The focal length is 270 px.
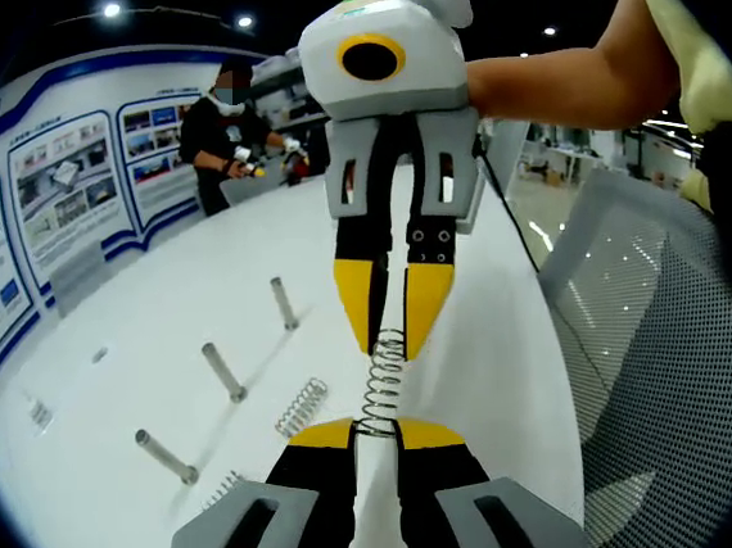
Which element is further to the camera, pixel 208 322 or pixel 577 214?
pixel 208 322

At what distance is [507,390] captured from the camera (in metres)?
0.173

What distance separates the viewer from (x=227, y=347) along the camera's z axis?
0.872ft

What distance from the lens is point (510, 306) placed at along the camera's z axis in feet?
0.857

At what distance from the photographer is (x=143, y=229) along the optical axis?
163.2 cm

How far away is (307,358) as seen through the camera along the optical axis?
239 millimetres

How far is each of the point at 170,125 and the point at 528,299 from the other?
2739mm

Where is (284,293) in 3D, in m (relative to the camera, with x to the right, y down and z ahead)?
(-0.081, 0.019, 0.262)

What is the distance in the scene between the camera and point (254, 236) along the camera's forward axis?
0.627 m

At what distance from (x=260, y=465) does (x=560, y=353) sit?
261 mm

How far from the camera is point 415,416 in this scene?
17.0 centimetres

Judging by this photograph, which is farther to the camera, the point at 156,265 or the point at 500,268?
the point at 156,265

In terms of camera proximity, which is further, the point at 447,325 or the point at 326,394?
the point at 447,325

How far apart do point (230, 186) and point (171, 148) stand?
129.0 cm

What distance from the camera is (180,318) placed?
33.3 cm

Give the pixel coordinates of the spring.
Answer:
[380,380]

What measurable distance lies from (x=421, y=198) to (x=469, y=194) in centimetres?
2.3

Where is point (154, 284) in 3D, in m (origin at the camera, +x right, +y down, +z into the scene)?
(-0.483, 0.014, 0.486)
